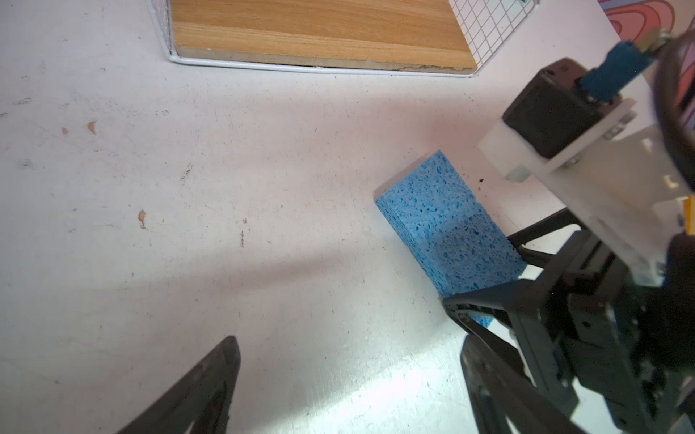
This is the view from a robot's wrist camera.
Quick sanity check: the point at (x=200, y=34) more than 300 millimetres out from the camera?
Nope.

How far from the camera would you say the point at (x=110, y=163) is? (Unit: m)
0.147

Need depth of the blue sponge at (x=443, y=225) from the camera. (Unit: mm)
192

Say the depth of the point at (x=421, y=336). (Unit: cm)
17.7

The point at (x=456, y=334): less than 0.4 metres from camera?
Yep.

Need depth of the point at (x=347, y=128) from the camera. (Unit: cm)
20.9

